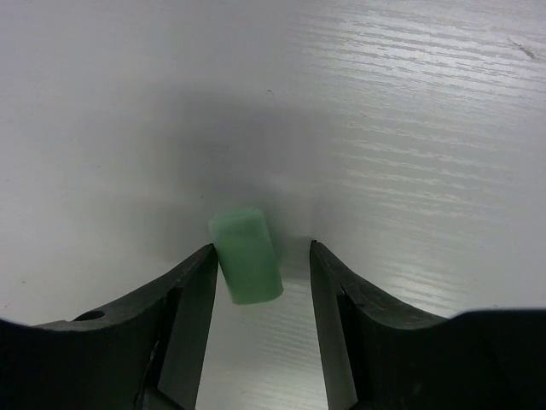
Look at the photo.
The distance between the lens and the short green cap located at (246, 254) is 14.6cm.
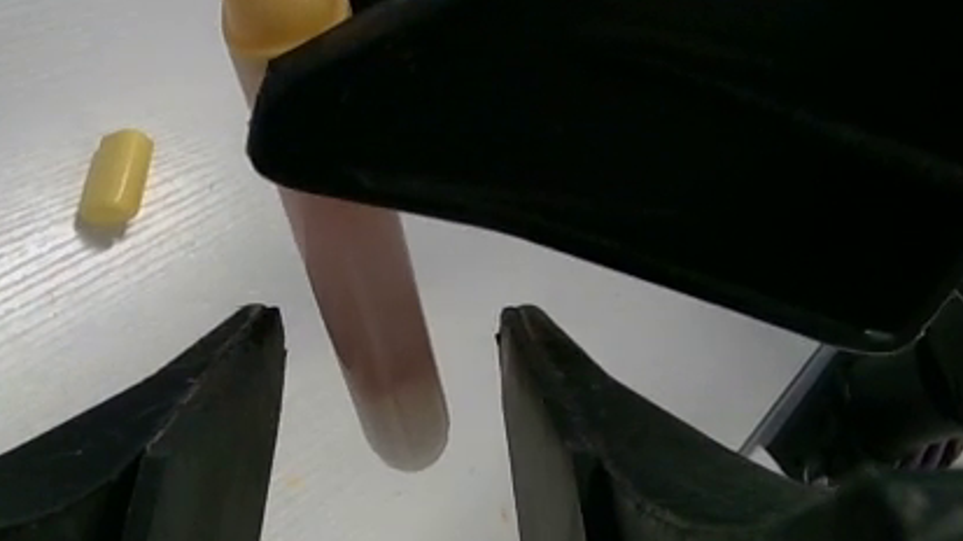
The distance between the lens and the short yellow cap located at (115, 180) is 37.5cm.
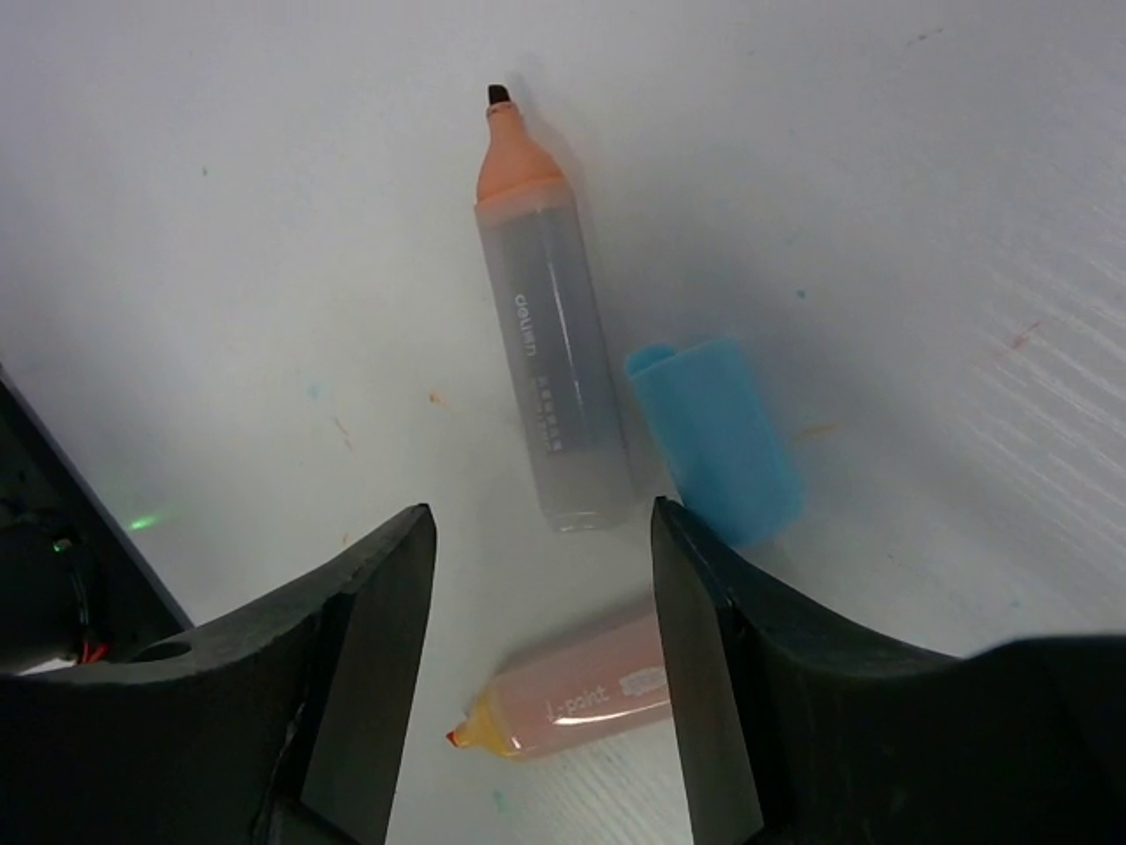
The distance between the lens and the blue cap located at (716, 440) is 13.4cm.
